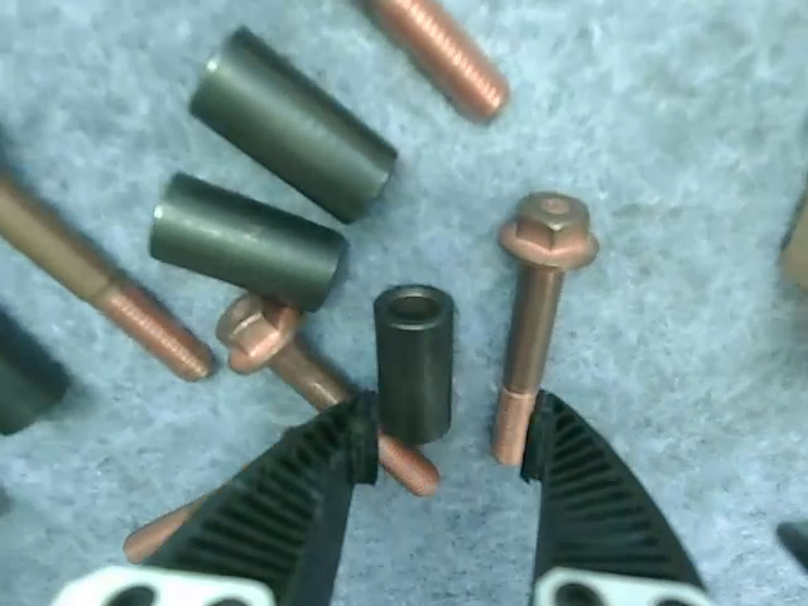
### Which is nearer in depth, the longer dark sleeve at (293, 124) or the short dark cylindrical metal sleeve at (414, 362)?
longer dark sleeve

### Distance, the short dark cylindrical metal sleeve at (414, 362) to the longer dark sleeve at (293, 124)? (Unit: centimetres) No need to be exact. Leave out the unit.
5

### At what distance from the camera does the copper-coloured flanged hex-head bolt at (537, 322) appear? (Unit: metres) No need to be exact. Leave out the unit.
0.13

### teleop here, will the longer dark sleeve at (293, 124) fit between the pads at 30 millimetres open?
Yes.

